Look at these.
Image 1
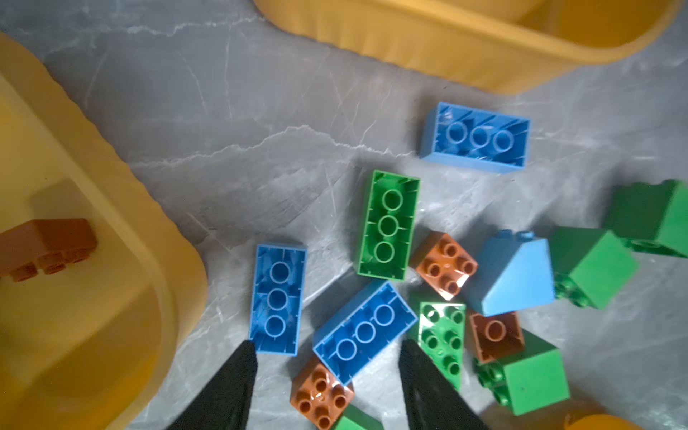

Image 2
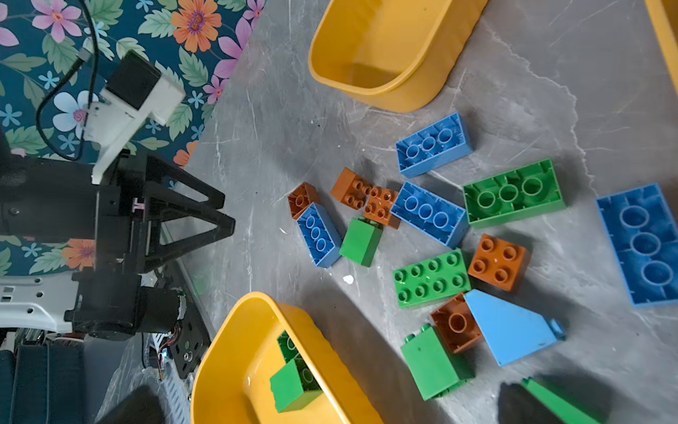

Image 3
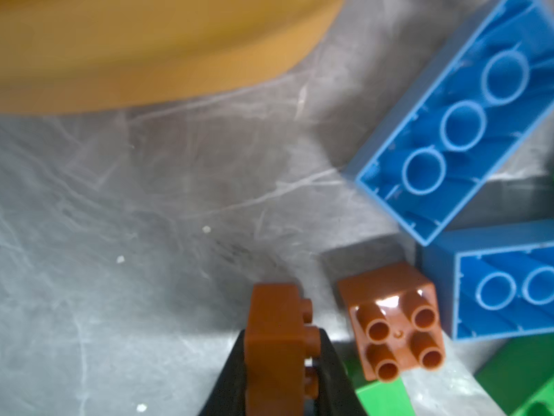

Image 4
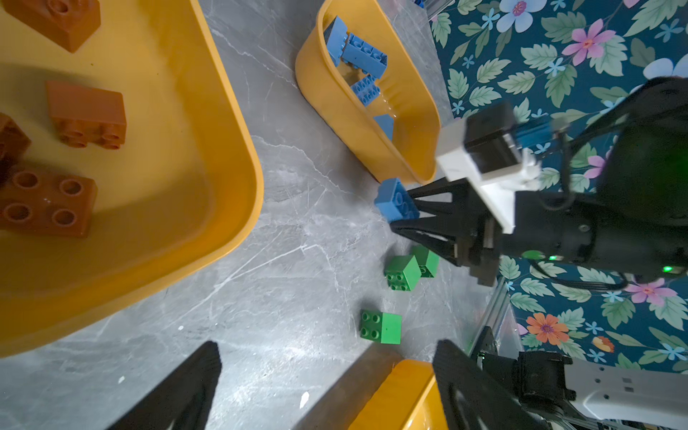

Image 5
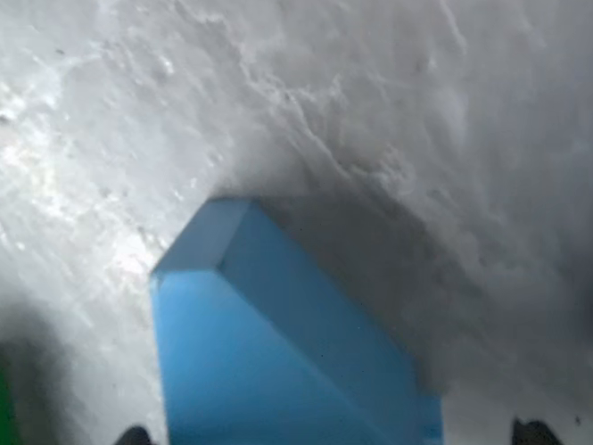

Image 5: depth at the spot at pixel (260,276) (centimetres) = 10
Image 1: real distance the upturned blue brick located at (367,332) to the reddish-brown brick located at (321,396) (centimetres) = 5
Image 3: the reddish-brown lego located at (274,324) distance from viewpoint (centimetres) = 8
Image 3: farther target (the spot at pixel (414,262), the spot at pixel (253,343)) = spot at pixel (414,262)
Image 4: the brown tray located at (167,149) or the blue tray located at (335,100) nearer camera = brown tray
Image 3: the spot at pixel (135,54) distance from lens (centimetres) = 8
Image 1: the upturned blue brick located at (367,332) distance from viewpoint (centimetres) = 16
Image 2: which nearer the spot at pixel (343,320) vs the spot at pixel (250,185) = spot at pixel (343,320)
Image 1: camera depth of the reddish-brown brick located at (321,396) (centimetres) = 16
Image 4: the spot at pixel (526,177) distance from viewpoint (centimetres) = 16
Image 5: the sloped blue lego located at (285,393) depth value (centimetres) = 9
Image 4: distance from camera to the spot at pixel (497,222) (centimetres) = 20
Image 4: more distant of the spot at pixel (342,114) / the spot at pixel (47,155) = spot at pixel (342,114)
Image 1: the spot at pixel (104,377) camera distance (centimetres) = 16
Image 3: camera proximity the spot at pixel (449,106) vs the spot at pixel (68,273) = spot at pixel (449,106)
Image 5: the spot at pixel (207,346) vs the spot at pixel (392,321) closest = spot at pixel (207,346)
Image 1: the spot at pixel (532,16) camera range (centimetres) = 18
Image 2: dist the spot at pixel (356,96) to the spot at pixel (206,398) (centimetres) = 34
